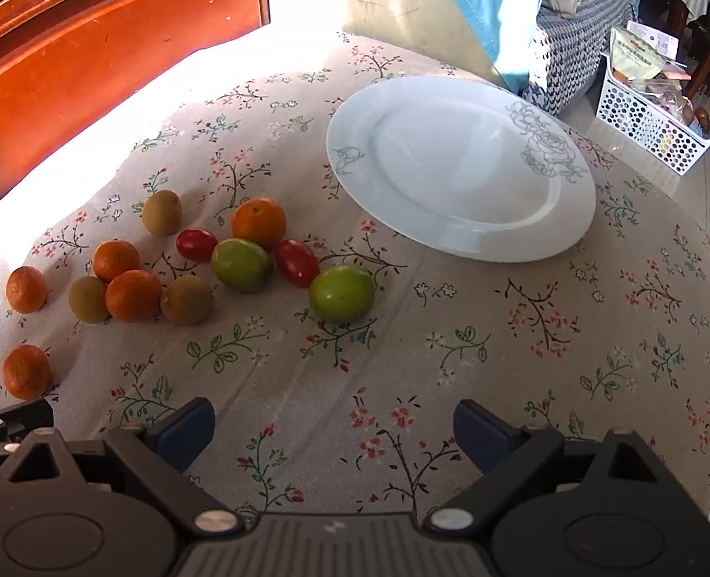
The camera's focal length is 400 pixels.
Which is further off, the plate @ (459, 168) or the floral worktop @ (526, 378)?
The plate
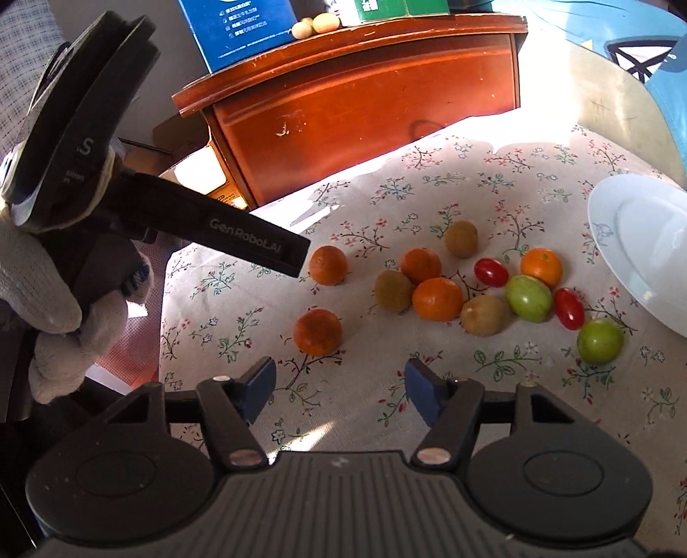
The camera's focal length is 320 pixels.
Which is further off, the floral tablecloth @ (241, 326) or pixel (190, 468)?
The floral tablecloth @ (241, 326)
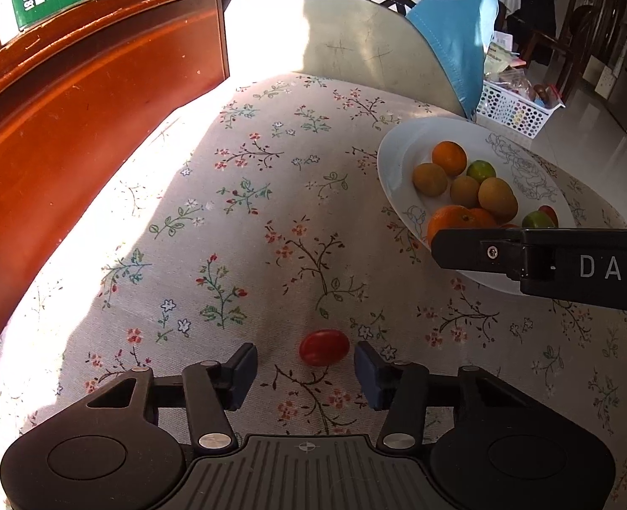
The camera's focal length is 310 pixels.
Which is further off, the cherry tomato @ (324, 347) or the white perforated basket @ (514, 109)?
The white perforated basket
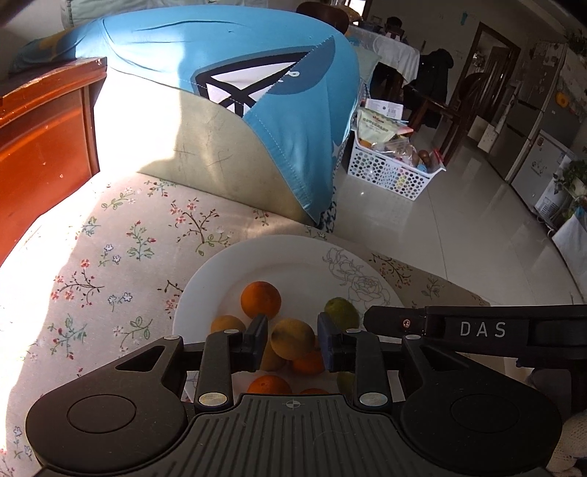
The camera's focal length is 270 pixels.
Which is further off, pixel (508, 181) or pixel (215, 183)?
Pixel (508, 181)
